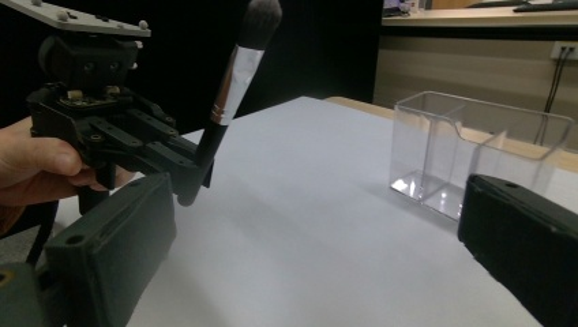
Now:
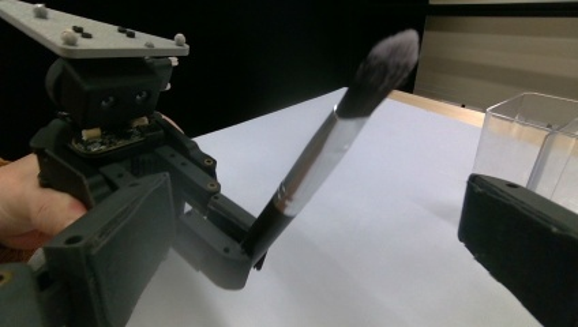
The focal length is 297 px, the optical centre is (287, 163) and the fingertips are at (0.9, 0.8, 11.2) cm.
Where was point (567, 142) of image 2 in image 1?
[444, 125]
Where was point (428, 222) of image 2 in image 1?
[361, 197]
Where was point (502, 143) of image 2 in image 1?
[408, 130]
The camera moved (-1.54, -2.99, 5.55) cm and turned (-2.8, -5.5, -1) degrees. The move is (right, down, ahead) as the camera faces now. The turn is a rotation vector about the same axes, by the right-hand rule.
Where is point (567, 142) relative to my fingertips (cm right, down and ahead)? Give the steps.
Match in image 1: (444, 125)
Lens distortion: small
With the camera's turn undone = (444, 125) rotated by (2.8, 5.5, 1) degrees = (485, 111)
Parallax in x = 485 − 567 = -82 px
Pixels from centre = 485 − 287 = 198 px
Depth = (focal length × move right − pixels from centre × move ahead) / parallax = (297 × (-1.54) − 198 × 5.55) / (-82) = (-457.38 − 1098.9) / (-82) = -1556.28 / (-82) = 19.0 cm
Right of the camera ≈ 18.1 cm
Down from the camera ≈ -1.4 cm
From the fingertips = (right, down, depth) − fingertips = (18.1, -1.4, 19.0) − (0.9, 0.8, 11.2) = (17.2, -2.2, 7.8) cm
Between the fingers? no
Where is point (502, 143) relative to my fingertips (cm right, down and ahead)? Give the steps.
Match in image 1: (408, 130)
Lens distortion: small
With the camera's turn undone = (408, 130) rotated by (2.8, 5.5, 1) degrees = (444, 116)
Parallax in x = 444 − 502 = -58 px
Pixels from centre = 444 − 287 = 157 px
Depth = (focal length × move right − pixels from centre × move ahead) / parallax = (297 × (-1.54) − 157 × 5.55) / (-58) = (-457.38 − 871.35) / (-58) = -1328.73 / (-58) = 22.9 cm
Right of the camera = (x − centre x) × depth / focal length = (502 − 287) × 22.9 / 297 = 16.6 cm
Down from the camera = (y − centre y) × depth / focal length = (143 − 163) × 22.9 / 297 = -1.5 cm
From the fingertips = (right, down, depth) − fingertips = (16.6, -1.5, 22.9) − (0.9, 0.8, 11.2) = (15.7, -2.3, 11.7) cm
Between the fingers? no
